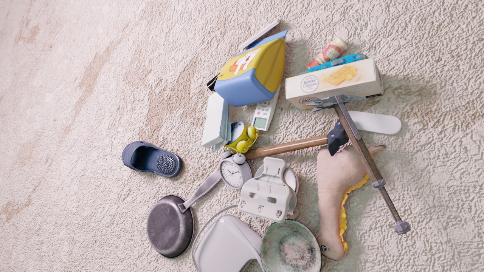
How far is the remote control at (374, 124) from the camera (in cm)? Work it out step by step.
Edge pixels: (352, 119), (401, 126)
Actual span parallel to the image plane ≈ 11.6 cm
Span in the image = √((401 − 352)² + (126 − 119)²) = 49 px
Focal length ≈ 350 px
Depth = focal length × actual span / span in the image = 350 × 11.6 / 49 = 82.9 cm
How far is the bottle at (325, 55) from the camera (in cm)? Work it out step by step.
Edge pixels: (307, 68), (339, 37)
Actual span parallel to the image plane ≈ 11.5 cm
Span in the image = √((339 − 307)² + (68 − 37)²) = 45 px
Depth = focal length × actual span / span in the image = 350 × 11.5 / 45 = 89.4 cm
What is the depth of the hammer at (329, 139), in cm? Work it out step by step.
Edge pixels: (246, 159), (342, 126)
Actual span parallel to the image plane ≈ 25.4 cm
Span in the image = √((342 − 246)² + (159 − 126)²) = 102 px
Depth = focal length × actual span / span in the image = 350 × 25.4 / 102 = 87.2 cm
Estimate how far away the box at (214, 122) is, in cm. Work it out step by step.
Edge pixels: (221, 97), (212, 152)
Actual span parallel to the image plane ≈ 15.6 cm
Span in the image = √((221 − 212)² + (152 − 97)²) = 56 px
Depth = focal length × actual span / span in the image = 350 × 15.6 / 56 = 97.5 cm
